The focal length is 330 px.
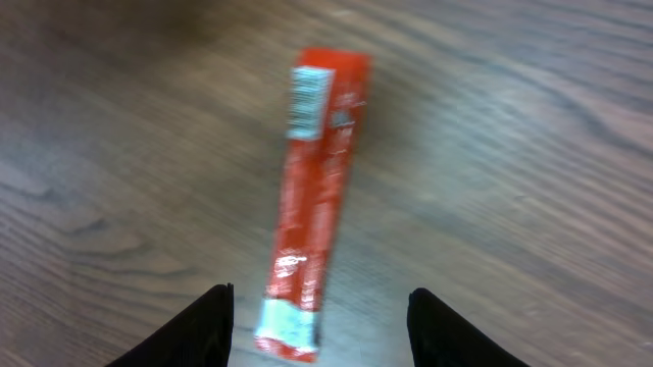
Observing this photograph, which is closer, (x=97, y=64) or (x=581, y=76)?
(x=581, y=76)

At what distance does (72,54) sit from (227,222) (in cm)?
12.8

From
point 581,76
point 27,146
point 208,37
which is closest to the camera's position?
point 581,76

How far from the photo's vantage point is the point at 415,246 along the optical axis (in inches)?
6.33

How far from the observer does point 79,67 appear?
183 mm

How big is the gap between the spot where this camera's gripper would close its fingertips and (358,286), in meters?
0.078

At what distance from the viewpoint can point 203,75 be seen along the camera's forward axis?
0.558 ft

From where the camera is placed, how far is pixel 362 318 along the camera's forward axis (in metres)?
0.170

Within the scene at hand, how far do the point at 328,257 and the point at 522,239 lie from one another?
9.2cm

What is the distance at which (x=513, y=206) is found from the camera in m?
0.150

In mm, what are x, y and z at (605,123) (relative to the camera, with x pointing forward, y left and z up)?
(140, -121, 25)

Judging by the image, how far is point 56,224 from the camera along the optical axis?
0.198 metres

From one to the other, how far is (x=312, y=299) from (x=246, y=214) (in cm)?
5.6

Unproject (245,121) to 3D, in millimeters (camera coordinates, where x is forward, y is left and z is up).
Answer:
(169, 40, 31)

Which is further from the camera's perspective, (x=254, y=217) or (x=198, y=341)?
(x=254, y=217)

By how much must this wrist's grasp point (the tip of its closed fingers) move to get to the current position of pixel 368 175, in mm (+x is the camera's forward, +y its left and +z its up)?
(66, -22, 38)

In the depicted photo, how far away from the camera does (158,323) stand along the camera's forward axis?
0.635 feet

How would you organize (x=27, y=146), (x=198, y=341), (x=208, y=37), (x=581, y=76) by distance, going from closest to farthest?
(x=198, y=341)
(x=581, y=76)
(x=208, y=37)
(x=27, y=146)

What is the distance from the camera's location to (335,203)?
0.165 m

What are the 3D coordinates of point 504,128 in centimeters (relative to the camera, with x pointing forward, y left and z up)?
(14.7, -8.1, 2.4)

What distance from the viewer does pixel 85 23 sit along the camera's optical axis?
0.179m

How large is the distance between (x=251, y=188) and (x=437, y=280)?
0.341 feet

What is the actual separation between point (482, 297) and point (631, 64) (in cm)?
11.8

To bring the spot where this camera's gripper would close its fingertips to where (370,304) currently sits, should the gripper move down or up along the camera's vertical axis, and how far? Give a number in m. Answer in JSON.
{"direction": "down", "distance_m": 0.027}

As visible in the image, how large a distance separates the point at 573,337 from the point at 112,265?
0.246m

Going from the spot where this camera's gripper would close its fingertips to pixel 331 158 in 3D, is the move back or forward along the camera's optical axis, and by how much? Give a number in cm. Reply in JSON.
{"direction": "forward", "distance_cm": 6.7}
